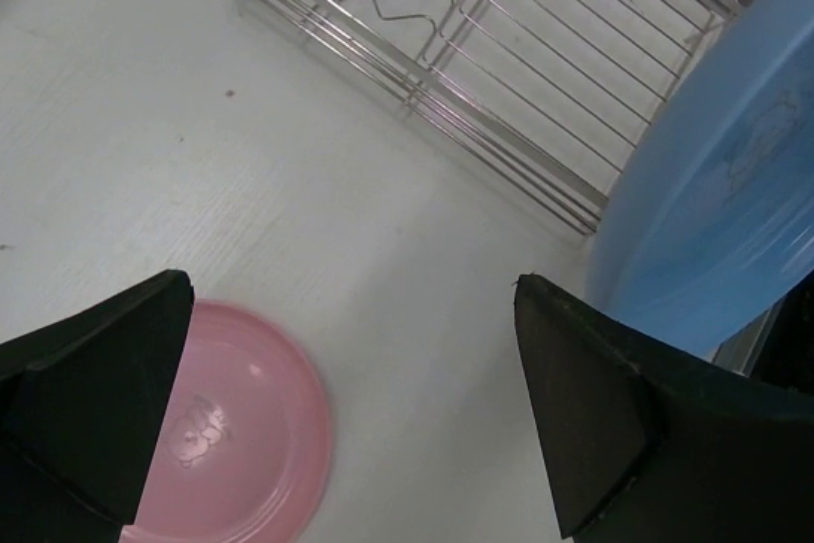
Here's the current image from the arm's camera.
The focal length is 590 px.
Query: Measuring sideways from the blue plate @ [734, 196], which edge of the frame, right or left, could a ruler reach only in the longest distance?
A. right
B. left
Result: B
Query: To move the pink plate @ [237, 476] farther from the middle of the picture, which way would it have to go, left or right?
A. right
B. left
Result: B
